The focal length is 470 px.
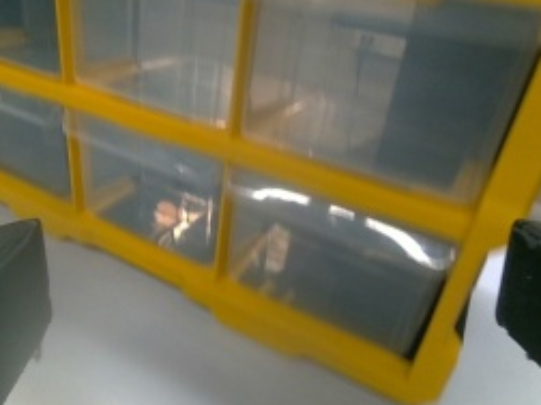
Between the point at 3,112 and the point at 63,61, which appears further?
the point at 3,112

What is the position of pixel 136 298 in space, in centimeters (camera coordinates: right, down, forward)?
(-8.8, 6.4, 30.0)

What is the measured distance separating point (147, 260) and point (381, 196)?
16.7 centimetres

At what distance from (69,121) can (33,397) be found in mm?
164

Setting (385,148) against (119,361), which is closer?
(385,148)

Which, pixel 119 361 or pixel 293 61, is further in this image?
pixel 119 361

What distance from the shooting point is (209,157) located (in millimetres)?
252

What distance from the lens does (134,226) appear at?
1.037 feet

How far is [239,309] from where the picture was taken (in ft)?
0.917

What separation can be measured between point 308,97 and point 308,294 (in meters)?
0.116

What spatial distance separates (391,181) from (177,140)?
11.6 cm

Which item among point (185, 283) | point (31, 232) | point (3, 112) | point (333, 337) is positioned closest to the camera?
point (31, 232)

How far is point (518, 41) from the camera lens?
17.1 centimetres

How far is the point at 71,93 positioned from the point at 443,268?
0.232 metres

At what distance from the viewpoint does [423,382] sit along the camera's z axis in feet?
0.792

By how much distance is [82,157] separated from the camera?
30.8cm

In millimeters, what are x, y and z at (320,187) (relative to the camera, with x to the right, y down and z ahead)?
(24, -7, 227)

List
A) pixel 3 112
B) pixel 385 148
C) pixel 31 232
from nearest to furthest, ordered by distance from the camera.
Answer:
1. pixel 31 232
2. pixel 385 148
3. pixel 3 112

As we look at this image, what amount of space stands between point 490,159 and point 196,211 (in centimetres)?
16.2

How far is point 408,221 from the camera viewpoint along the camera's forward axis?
0.697 feet

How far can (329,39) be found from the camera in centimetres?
20.3

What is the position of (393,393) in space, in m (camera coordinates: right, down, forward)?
(0.065, 0.101, 0.252)

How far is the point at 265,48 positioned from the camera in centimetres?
21.7
